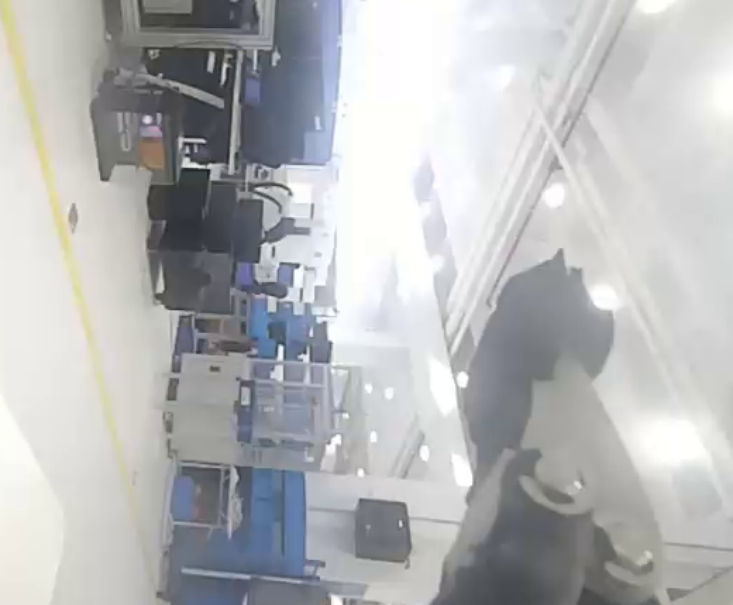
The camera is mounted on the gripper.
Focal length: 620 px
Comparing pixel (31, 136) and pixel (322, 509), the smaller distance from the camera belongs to pixel (31, 136).
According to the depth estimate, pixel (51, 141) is 2.3 m from the camera.
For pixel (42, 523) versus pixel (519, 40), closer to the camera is pixel (42, 523).
